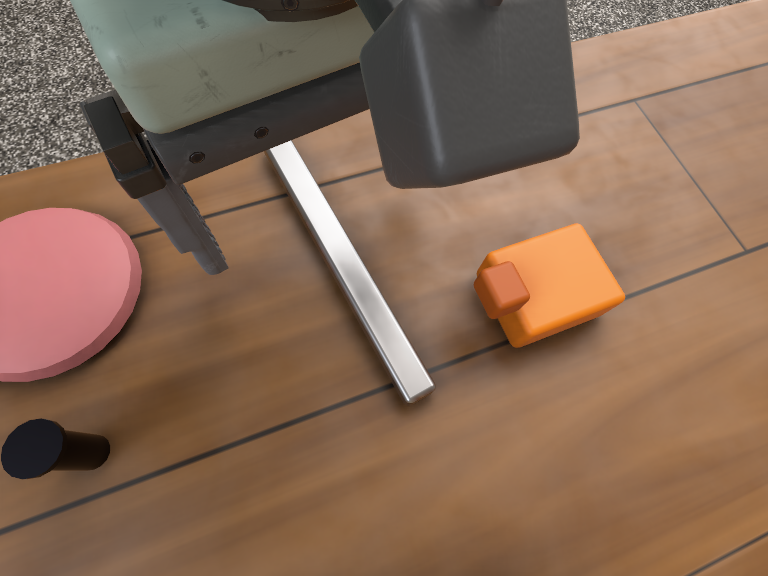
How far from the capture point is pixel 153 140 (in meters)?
0.122

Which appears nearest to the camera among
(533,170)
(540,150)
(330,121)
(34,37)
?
(540,150)

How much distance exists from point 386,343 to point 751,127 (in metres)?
0.312

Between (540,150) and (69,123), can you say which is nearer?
(540,150)

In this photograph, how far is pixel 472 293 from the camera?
25.4 cm

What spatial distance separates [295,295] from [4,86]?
65.56 inches

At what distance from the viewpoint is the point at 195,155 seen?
132 mm

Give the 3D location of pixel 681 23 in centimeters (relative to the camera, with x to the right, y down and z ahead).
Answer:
(23.9, -21.2, 35.6)

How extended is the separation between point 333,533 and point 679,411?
0.189m

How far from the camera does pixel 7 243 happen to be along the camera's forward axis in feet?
0.759

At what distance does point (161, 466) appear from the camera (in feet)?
0.688

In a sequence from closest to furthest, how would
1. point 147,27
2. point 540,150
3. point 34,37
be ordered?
1. point 540,150
2. point 147,27
3. point 34,37

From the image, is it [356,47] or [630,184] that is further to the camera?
[630,184]

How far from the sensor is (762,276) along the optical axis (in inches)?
10.69

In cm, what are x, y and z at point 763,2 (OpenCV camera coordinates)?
(31.9, -24.0, 37.4)

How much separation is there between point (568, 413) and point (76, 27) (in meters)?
1.880

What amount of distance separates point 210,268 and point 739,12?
1.515 ft

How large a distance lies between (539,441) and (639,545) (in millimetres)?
63

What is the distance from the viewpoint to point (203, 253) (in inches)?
7.81

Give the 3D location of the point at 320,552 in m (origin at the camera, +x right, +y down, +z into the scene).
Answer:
(-0.029, 0.120, 0.201)

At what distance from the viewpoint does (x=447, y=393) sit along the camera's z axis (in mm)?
232

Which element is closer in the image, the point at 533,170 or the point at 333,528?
the point at 333,528

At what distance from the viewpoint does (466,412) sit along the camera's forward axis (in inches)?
9.00
